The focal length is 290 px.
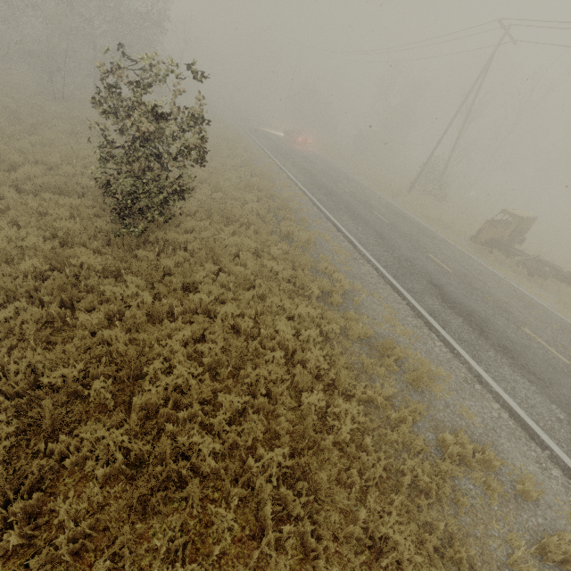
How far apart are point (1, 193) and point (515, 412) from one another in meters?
15.7

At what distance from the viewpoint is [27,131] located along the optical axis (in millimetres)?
13695

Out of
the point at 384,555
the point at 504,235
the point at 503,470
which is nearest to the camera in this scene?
the point at 384,555

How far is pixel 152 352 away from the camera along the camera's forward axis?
18.4 ft

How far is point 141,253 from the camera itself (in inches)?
318

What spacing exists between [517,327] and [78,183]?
55.3 ft

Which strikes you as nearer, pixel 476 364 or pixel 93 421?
pixel 93 421

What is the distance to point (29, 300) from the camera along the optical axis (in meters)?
6.10

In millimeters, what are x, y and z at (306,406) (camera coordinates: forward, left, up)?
(5453, -400, -2309)

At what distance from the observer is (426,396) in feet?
21.6

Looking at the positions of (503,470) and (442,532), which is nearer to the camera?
(442,532)

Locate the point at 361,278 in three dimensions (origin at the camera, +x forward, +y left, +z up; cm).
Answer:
(1051, -281, 25)

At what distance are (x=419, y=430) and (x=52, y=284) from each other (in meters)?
8.63

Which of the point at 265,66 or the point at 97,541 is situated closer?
the point at 97,541

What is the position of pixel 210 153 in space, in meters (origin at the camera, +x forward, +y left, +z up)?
(18.81, 4.97, 8.67)

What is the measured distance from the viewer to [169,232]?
9.59 m

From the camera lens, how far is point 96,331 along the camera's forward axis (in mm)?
6082

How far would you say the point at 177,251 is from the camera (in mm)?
8961

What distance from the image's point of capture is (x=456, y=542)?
4387 mm

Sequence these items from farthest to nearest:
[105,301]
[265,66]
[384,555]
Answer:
[265,66] > [105,301] > [384,555]
